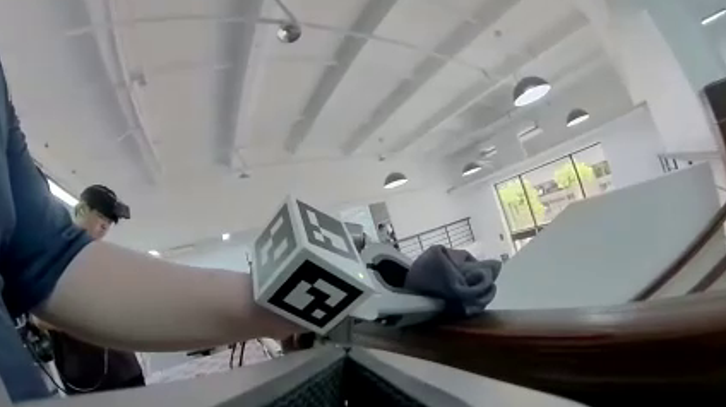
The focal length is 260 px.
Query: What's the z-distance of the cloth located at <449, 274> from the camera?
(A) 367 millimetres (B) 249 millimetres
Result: (B) 249 millimetres
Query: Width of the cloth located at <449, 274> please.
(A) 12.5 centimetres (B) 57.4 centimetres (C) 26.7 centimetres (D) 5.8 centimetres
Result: (D) 5.8 centimetres
